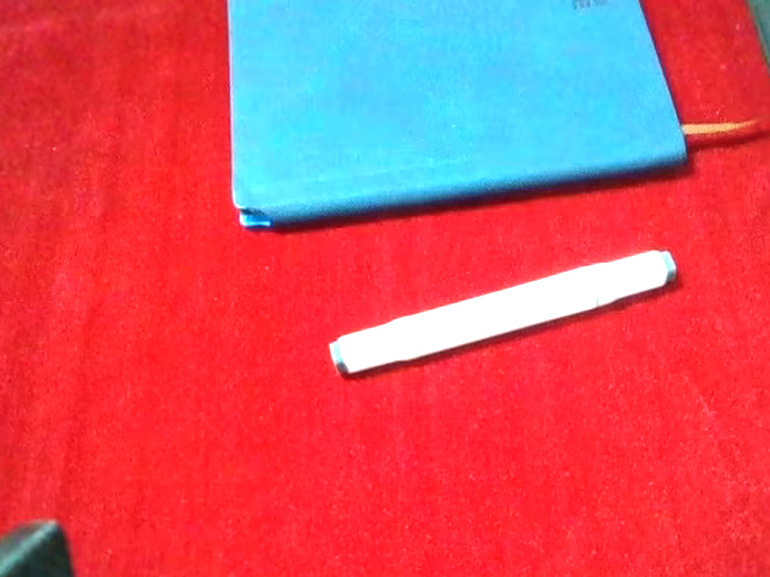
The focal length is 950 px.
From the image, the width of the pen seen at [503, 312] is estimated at 19 millimeters.
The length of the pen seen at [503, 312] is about 152 millimeters.
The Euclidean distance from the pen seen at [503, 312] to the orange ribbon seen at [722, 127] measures 144 millimeters.
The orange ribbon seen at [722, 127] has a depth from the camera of 446 millimeters.
